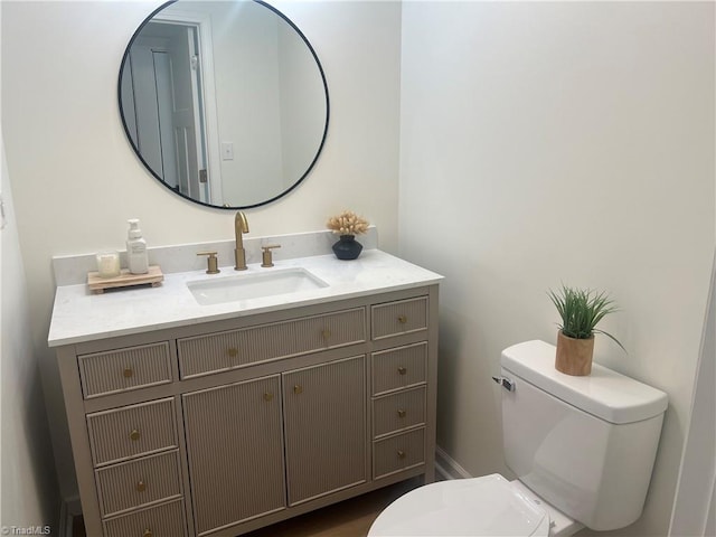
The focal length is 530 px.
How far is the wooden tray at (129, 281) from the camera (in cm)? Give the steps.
Endpoints: (86, 283), (163, 275)
Real size ≈ 25.5 cm
Apparent size = √((163 - 86)² + (283 - 275)²) = 77 px
Distance from the camera = focal length × real size / apparent size = 530 × 25.5 / 77 = 175.5 cm
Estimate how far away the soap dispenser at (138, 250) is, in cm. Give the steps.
Endpoints: (134, 218), (138, 274)
Real size ≈ 18.8 cm
Apparent size = √((138 - 134)² + (274 - 218)²) = 56 px
Distance from the camera = focal length × real size / apparent size = 530 × 18.8 / 56 = 177.9 cm
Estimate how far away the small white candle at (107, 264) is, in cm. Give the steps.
Endpoints: (97, 264), (120, 264)
Real size ≈ 7.6 cm
Apparent size = 120 - 97 = 23 px
Distance from the camera = focal length × real size / apparent size = 530 × 7.6 / 23 = 175.1 cm
